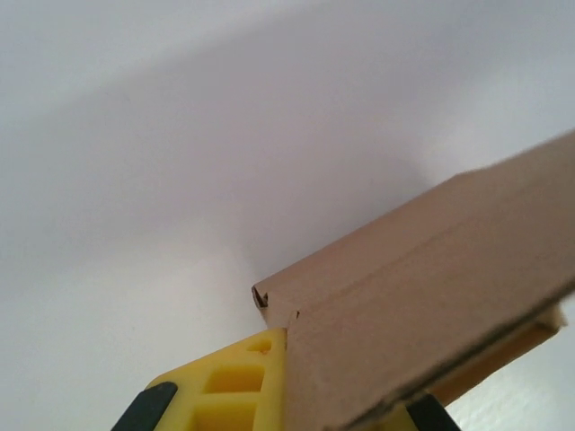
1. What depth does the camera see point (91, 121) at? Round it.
Approximately 25 cm.
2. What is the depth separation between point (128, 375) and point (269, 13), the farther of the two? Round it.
About 6 cm further away.
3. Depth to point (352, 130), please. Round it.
The depth is 26 cm.
